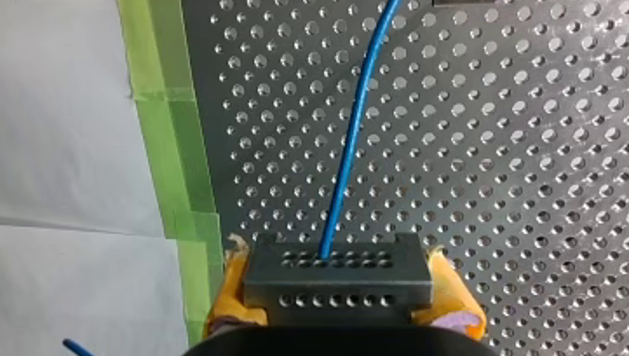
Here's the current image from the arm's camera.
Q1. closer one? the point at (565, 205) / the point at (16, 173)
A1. The point at (565, 205).

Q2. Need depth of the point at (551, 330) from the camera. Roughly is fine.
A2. Around 405mm.

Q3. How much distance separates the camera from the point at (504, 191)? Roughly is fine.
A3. Around 377mm.

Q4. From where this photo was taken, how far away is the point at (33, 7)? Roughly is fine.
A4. Around 410mm.

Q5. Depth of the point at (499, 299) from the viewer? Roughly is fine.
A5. Around 408mm.

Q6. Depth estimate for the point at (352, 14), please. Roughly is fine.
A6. Around 361mm.

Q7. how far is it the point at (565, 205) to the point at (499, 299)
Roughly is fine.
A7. Around 91mm.

